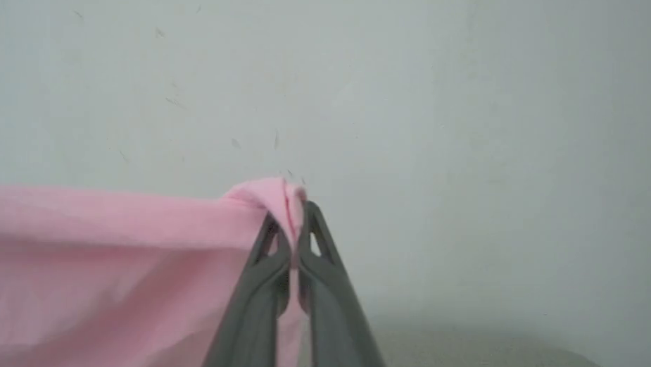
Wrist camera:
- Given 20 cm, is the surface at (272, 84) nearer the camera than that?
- Nope.
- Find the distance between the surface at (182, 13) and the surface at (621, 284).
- 69.1 cm.
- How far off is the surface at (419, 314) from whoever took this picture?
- 58.8 cm.
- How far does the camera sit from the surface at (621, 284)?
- 50.3 cm.
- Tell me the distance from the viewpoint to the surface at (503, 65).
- 39.4 cm.
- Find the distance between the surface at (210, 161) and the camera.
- 51.3 cm.
